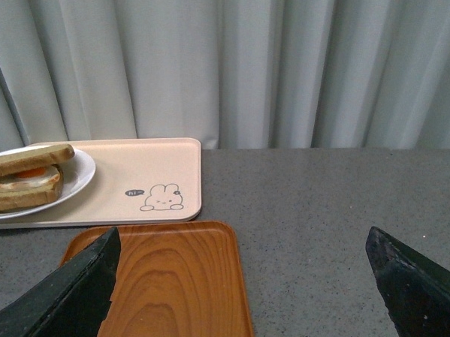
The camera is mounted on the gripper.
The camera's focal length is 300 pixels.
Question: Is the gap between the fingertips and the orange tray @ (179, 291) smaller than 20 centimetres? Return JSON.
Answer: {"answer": false}

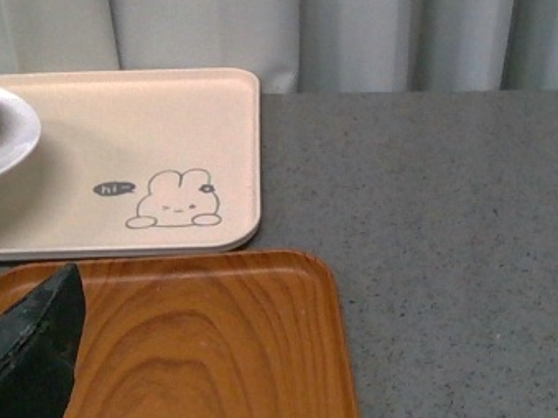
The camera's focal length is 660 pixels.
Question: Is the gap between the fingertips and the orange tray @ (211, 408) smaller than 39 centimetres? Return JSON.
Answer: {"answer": true}

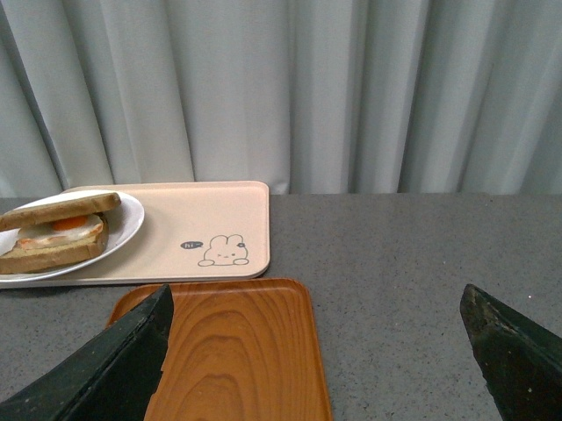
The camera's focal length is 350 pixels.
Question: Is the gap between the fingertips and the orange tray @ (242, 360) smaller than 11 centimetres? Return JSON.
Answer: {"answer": false}

